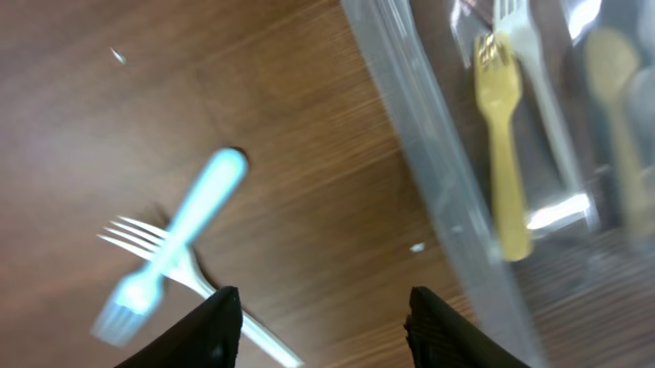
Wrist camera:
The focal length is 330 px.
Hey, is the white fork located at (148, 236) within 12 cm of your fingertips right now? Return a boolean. false
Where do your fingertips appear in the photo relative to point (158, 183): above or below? below
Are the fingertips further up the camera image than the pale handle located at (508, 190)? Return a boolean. false
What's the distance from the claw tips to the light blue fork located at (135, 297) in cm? 20.5 cm
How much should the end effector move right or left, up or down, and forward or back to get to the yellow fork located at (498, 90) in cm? 11.7 cm to the right, then 3.1 cm up, then 16.0 cm forward
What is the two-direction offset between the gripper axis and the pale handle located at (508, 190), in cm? 13.3 cm to the right, then 3.8 cm down
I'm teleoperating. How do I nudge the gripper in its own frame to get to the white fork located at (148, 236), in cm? 12.4 cm to the left, then 6.2 cm down, then 11.9 cm forward
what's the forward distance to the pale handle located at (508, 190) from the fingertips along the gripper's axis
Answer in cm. 14.6 cm
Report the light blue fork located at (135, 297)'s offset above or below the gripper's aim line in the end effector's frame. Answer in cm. 10.6 cm down
